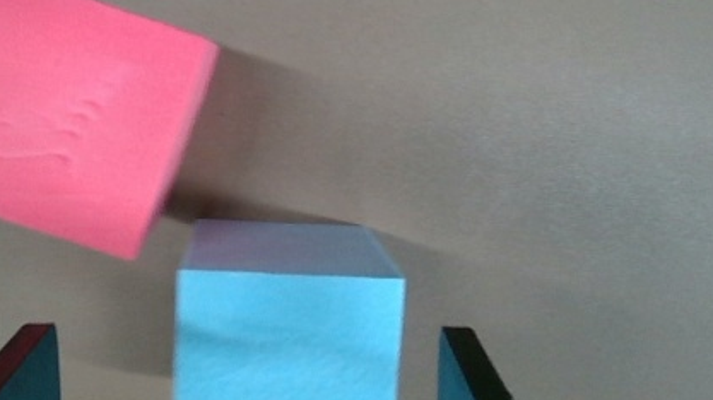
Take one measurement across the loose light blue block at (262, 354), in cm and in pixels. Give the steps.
Physical size: about 6.0 cm
Edges: (175, 352), (398, 358)
Apparent size = sqrt((398 - 175)^2 + (358 - 352)^2) = 223 px
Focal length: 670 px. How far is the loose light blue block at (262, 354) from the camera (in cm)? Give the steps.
Depth = focal length * physical size / apparent size = 670 * 6.0 / 223 = 18.0 cm
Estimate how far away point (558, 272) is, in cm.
24.2
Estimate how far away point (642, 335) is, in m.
0.24
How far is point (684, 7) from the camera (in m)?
0.24
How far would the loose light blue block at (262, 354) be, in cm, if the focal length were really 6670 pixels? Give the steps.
Depth = focal length * physical size / apparent size = 6670 * 6.0 / 223 = 179.5 cm
